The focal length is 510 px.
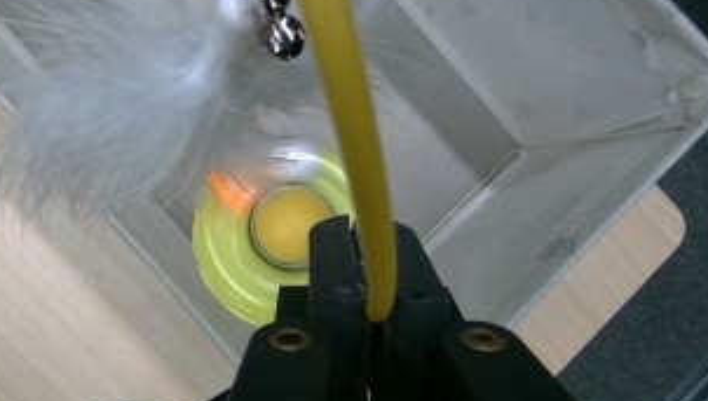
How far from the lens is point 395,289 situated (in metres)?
0.081

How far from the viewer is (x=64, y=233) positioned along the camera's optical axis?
39.1 cm

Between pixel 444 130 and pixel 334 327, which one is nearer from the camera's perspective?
pixel 334 327

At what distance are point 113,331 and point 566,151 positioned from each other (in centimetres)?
37.5

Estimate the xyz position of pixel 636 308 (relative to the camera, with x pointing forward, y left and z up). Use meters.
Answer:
(1.174, -0.627, -0.243)

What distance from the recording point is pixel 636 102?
0.326 meters

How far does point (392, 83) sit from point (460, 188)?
0.107 metres

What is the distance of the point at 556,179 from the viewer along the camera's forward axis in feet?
1.163

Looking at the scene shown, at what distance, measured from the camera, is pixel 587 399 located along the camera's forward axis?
1.141 m

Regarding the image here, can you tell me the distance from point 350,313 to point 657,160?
25.0cm

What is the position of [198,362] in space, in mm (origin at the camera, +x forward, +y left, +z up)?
(402, 128, -132)

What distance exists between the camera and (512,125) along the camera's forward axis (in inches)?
17.75

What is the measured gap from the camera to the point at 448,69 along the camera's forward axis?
45.0 centimetres

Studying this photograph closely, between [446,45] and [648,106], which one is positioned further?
[446,45]

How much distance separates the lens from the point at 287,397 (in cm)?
6.1

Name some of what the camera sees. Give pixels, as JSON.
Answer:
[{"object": "yellow wand", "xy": [350, 123]}, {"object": "white feather", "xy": [109, 111]}]

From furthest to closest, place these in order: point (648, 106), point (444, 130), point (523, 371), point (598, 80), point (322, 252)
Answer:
point (444, 130) > point (598, 80) > point (648, 106) > point (322, 252) > point (523, 371)

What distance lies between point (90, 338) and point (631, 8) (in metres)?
0.431
